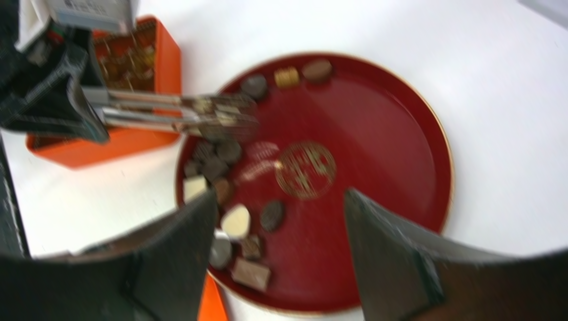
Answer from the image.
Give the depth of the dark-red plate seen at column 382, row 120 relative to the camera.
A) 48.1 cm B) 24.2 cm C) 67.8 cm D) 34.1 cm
D
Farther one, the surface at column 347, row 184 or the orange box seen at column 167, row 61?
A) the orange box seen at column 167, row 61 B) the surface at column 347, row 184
A
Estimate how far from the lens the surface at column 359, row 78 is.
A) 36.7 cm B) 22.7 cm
A
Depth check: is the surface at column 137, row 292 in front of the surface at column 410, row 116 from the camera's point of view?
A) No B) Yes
B
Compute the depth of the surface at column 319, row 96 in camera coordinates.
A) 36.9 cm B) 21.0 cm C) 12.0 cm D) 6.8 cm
A
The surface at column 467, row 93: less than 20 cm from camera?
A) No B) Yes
A
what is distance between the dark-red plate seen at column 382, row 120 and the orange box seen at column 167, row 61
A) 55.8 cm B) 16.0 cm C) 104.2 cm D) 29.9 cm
D
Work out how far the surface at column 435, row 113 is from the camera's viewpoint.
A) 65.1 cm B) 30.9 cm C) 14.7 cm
B
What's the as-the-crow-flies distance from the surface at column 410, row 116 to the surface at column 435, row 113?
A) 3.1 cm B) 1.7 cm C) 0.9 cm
A
